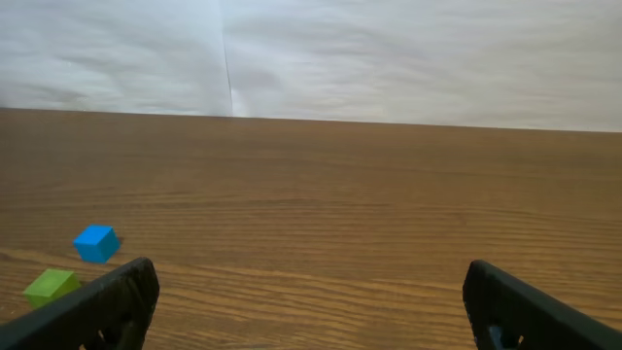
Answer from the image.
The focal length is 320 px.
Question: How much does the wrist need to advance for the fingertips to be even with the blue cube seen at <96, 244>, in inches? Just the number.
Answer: 6.7

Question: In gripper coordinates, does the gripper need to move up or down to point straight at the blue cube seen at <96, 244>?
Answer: down

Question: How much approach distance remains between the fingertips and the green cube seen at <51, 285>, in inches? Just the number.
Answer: 4.6

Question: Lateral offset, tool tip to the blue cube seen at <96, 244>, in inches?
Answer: 8.5 left

